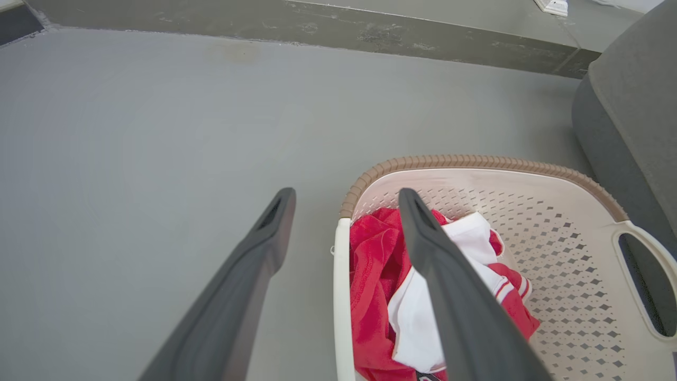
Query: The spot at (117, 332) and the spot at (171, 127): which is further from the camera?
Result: The spot at (171, 127)
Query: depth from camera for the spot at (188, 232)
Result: 29.4 centimetres
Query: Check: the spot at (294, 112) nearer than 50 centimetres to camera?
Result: Yes
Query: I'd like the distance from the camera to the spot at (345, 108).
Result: 41.5 centimetres
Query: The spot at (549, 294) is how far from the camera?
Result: 27.3 centimetres
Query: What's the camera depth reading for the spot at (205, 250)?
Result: 28.9 centimetres
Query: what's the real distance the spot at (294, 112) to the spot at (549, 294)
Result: 39.9 centimetres
